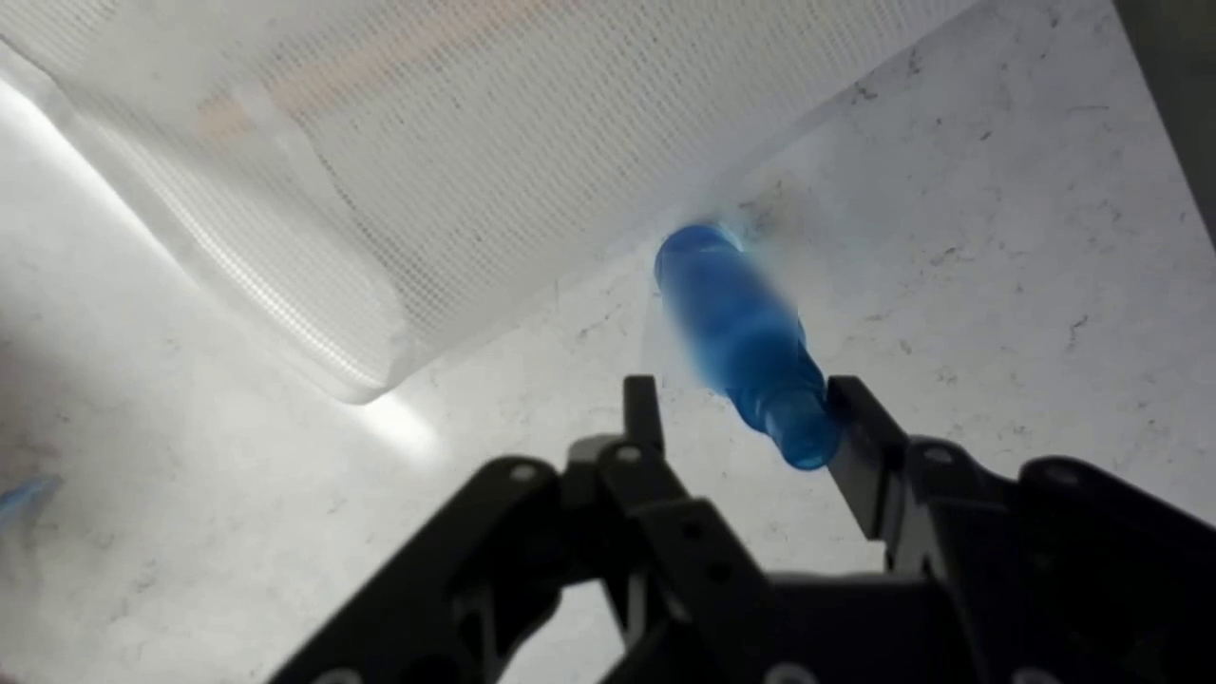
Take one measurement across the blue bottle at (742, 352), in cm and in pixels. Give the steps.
Actual span ~ 3.0 cm
Edges: (706, 382), (793, 313)
Span in the image = sqrt((793 - 706)**2 + (382 - 313)**2) = 111 px
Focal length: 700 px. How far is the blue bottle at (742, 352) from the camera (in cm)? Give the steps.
Distance = focal length * actual span / span in the image = 700 * 3.0 / 111 = 18.9 cm
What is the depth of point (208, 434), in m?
0.272
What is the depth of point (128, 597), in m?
0.299
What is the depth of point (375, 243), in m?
0.248
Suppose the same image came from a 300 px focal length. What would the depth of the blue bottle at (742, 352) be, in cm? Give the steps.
Distance = focal length * actual span / span in the image = 300 * 3.0 / 111 = 8.1 cm
